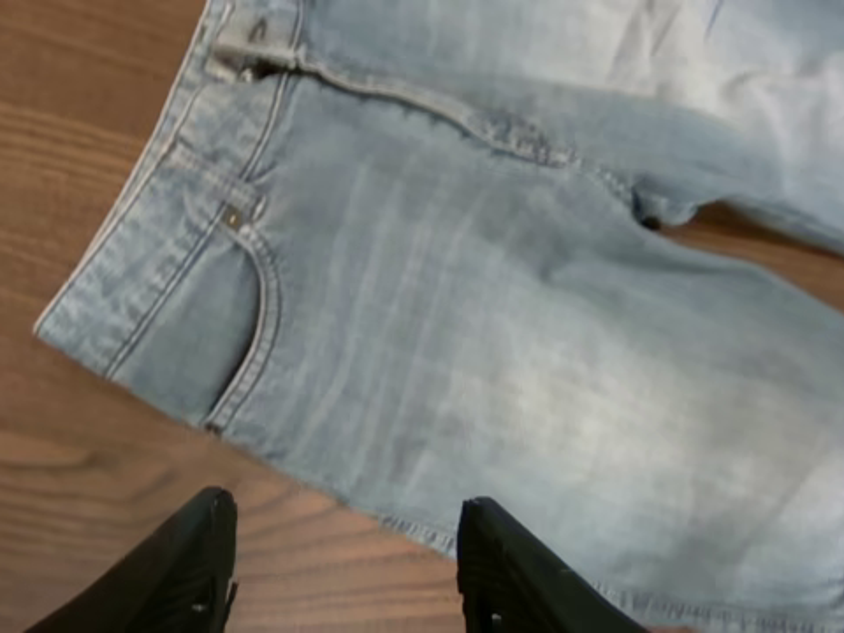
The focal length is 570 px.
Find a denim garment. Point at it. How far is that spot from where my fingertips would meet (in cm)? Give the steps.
Where the fingertips would meet: pixel (346, 519), depth ≈ 9.5 cm
Denim garment: pixel (375, 287), depth ≈ 31.8 cm
Forward = object depth - fingertip depth = 31.8 - 9.5 = 22.3 cm
Right of the fingertips ≈ 1.4 cm
Down from the fingertips ≈ -5.1 cm
Distance = sqrt(forward^2 + right^2 + down^2) = sqrt(22.3^2 + 1.4^2 + (-5.1)^2) = 22.9 cm
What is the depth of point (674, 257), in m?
0.36
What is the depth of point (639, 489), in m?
0.34
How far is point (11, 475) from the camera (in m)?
0.27
